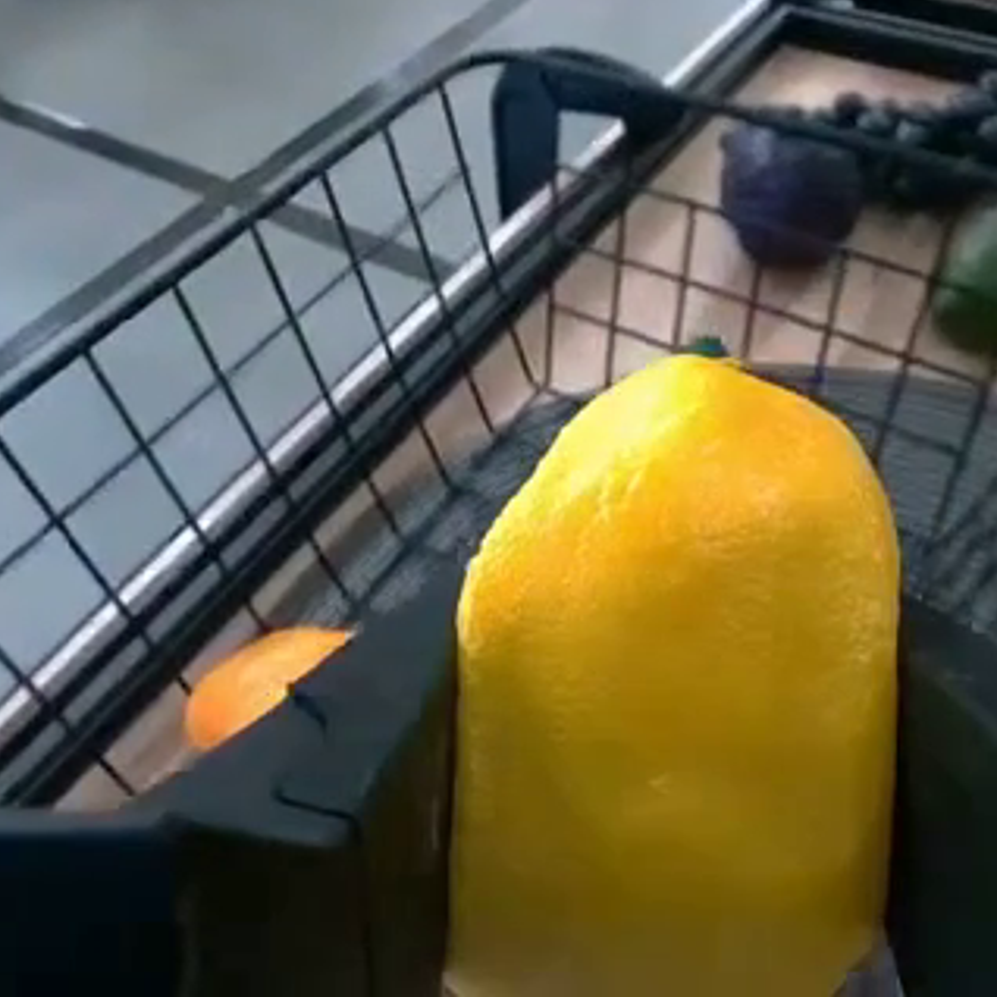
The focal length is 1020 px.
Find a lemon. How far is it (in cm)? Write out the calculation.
Location: (678, 603)
Opposite edges: (460, 672), (896, 684)
Span in the image = √((896 - 460)² + (684 - 672)²) = 436 px
Actual span ≈ 3.6 cm
Depth = focal length × actual span / span in the image = 1020 × 3.6 / 436 = 8.4 cm
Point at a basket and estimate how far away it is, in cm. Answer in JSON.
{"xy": [330, 481], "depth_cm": 35.6}
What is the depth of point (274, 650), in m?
0.269
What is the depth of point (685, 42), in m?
2.265
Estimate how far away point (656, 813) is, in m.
0.080
